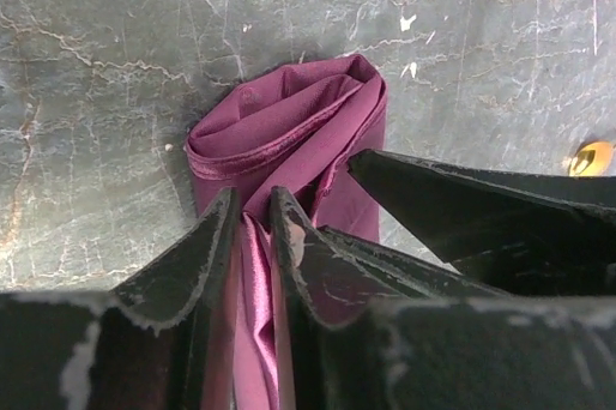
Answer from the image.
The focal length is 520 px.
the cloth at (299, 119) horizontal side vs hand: right
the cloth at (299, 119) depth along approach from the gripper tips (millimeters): 36
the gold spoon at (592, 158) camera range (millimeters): 458
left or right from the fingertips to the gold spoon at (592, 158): right
